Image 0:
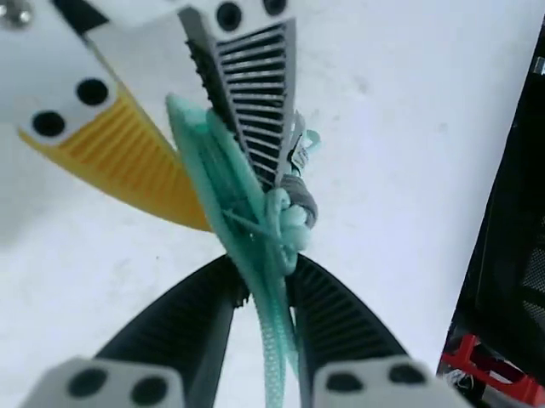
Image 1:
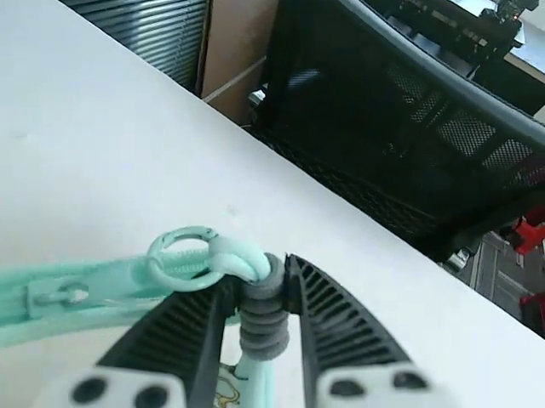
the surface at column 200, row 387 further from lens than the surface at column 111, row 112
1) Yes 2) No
2
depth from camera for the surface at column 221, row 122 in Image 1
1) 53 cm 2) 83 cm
1
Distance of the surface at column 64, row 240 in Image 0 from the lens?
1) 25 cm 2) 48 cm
1
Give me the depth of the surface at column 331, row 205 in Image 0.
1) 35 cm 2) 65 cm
1
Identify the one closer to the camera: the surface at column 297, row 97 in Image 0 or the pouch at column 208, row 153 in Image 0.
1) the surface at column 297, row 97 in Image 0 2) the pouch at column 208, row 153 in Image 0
2
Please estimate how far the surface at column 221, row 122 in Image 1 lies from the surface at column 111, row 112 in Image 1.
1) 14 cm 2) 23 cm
1
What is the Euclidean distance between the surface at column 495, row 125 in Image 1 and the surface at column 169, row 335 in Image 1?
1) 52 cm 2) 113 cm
1
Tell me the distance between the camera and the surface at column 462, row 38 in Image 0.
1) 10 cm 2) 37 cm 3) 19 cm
2
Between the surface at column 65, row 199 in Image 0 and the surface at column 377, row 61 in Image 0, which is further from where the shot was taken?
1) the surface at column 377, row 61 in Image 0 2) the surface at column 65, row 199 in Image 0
1
